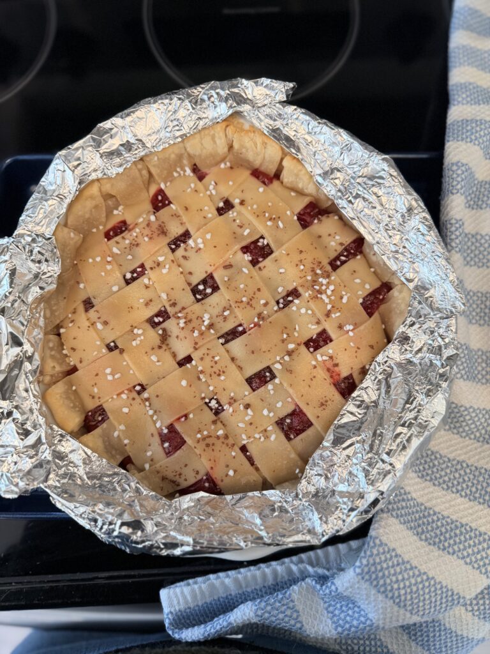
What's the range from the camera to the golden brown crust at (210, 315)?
586 mm.
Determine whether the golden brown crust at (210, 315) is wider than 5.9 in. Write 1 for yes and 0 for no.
1
